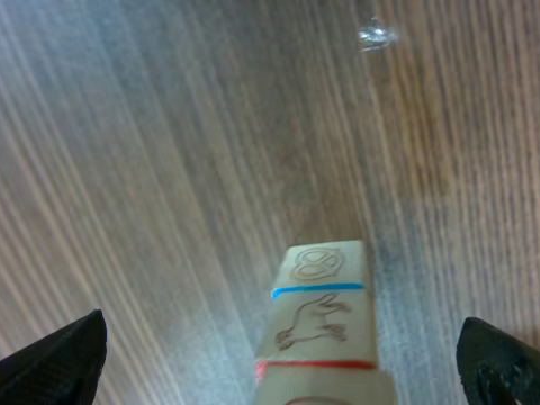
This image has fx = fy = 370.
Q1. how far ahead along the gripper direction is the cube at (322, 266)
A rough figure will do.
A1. About 0.03m, forward only.

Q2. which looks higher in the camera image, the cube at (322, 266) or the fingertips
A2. The cube at (322, 266) is higher in the camera image.

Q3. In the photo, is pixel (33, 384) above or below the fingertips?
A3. In the photo, pixel (33, 384) is below the fingertips.

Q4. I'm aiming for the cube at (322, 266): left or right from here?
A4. Right.

